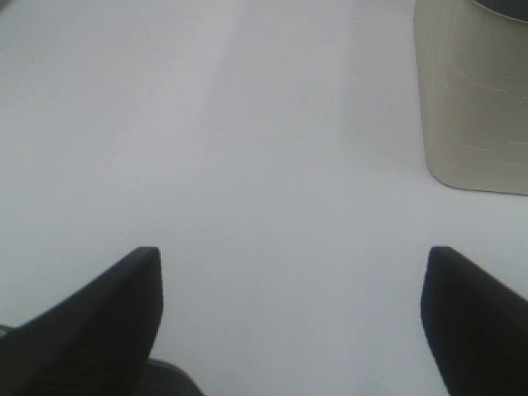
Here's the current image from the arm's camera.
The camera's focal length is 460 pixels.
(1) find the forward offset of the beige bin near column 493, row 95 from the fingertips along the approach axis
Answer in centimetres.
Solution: 23.0
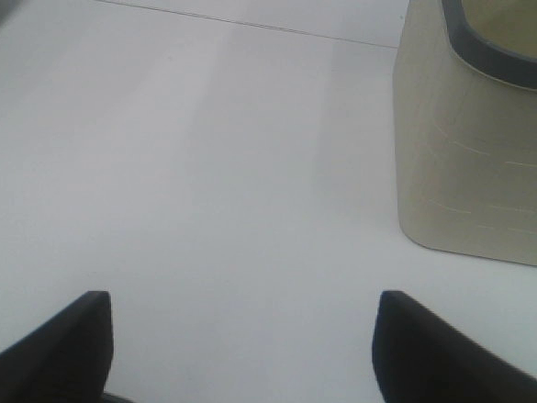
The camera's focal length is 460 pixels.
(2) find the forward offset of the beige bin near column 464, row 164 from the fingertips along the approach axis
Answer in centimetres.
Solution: 23.0
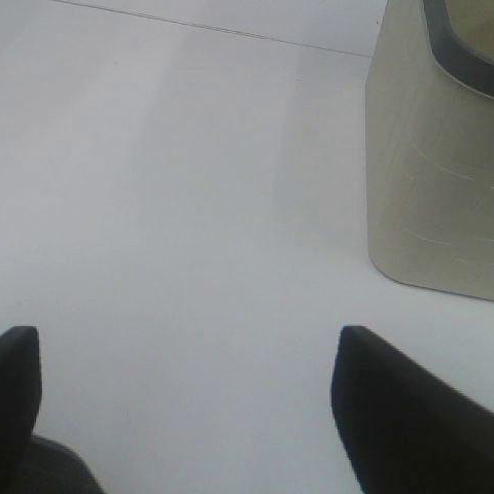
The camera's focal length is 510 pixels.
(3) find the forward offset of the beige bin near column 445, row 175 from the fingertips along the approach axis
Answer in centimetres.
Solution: 22.1
